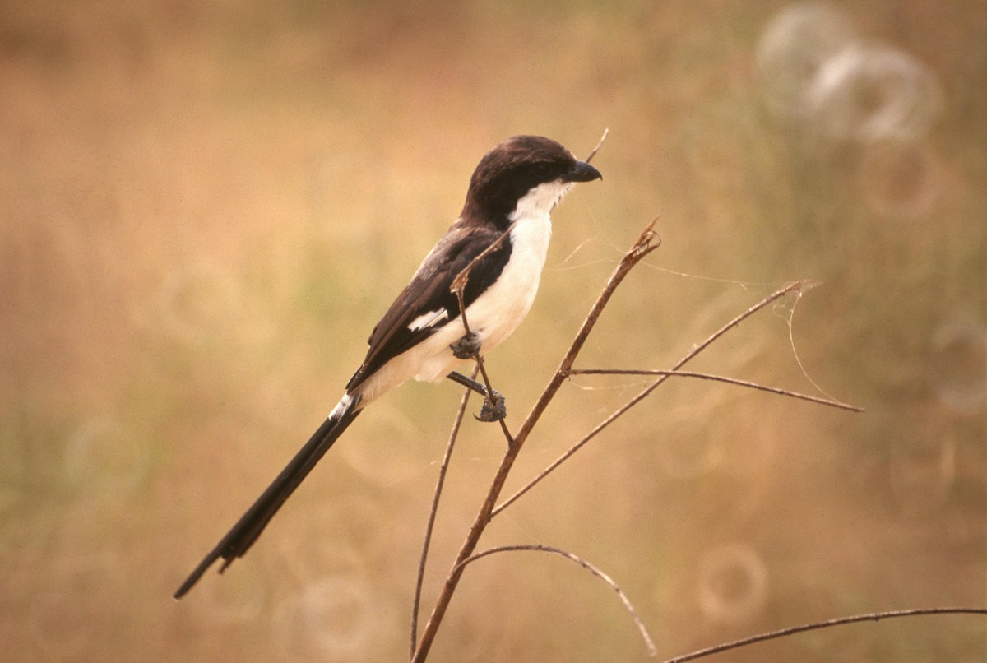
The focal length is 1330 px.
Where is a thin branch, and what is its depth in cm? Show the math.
Location: (651, 390)
Endpoints: (490, 514), (808, 280)
Apparent size = √((808 - 490)² + (514 - 280)²) = 395 px
True size ≈ 11.0 cm
Depth = focal length × true size / apparent size = 1330 × 11.0 / 395 = 37.0 cm
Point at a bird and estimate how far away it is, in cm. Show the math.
Location: (434, 309)
Endpoints: (178, 597), (568, 151)
Apparent size = √((568 - 178)² + (597 - 151)²) = 592 px
True size ≈ 19.5 cm
Depth = focal length × true size / apparent size = 1330 × 19.5 / 592 = 43.8 cm
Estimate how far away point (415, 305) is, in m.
0.431
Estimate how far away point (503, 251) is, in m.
0.438
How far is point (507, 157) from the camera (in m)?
0.433
